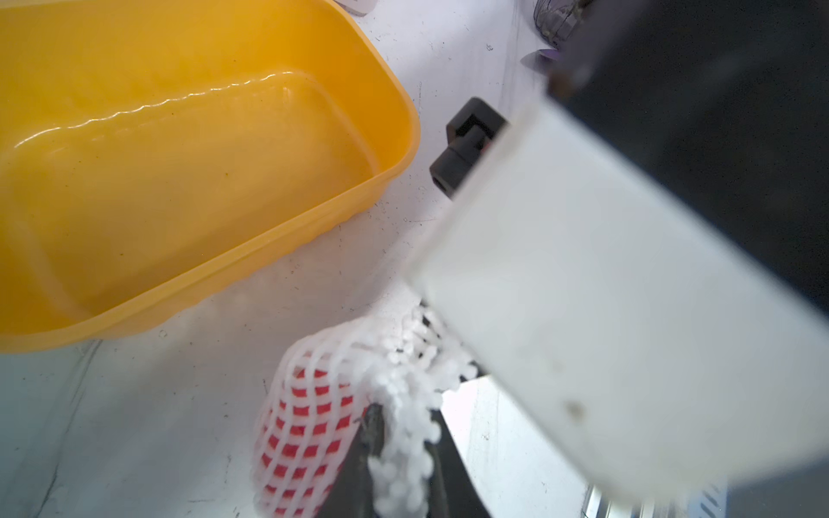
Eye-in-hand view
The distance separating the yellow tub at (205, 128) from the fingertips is 0.237 metres.
